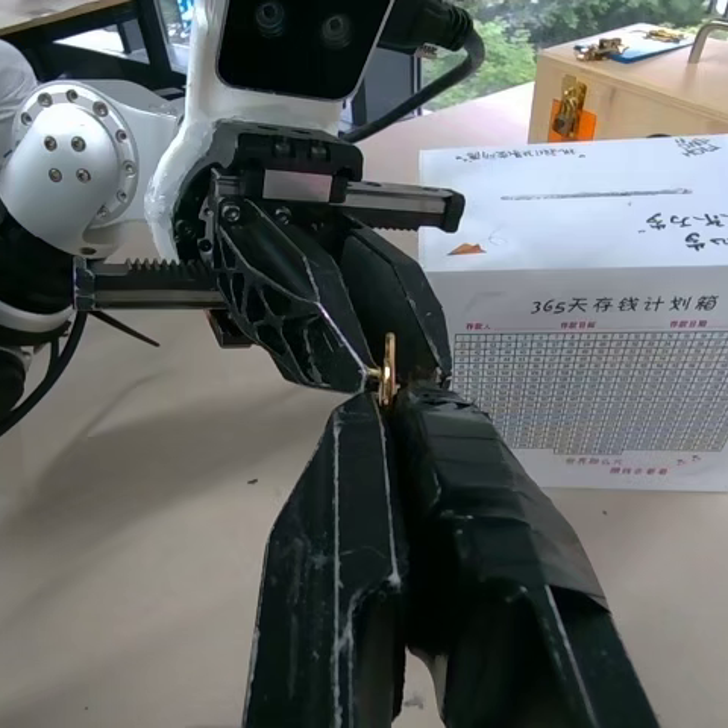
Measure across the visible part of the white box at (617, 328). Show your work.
True size ≈ 18.1 cm
Opposite edges: (617, 141), (617, 489)
Size in the image = 489 − 141 = 348 px
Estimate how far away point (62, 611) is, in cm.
30.1
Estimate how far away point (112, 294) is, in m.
0.153
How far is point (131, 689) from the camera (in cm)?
27.0
